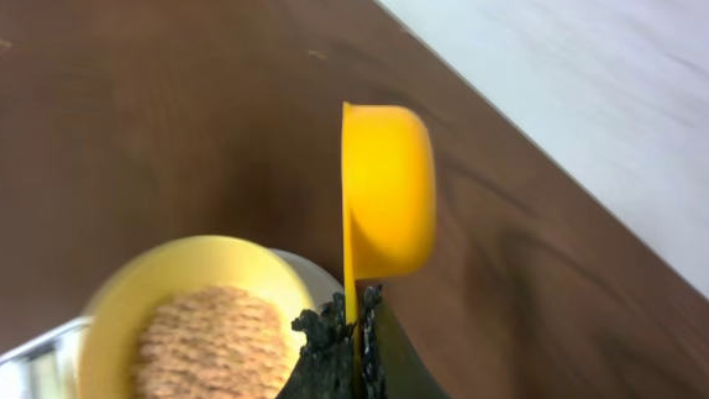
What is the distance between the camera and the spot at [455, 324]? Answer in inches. About 12.0 inches.
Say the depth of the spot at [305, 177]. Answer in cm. About 36.8 centimetres.
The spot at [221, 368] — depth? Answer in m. About 0.230 metres.
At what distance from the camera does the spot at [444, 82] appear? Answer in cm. About 45.9 centimetres.
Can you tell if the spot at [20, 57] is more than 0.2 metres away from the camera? Yes.
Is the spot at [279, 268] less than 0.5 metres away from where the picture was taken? Yes.
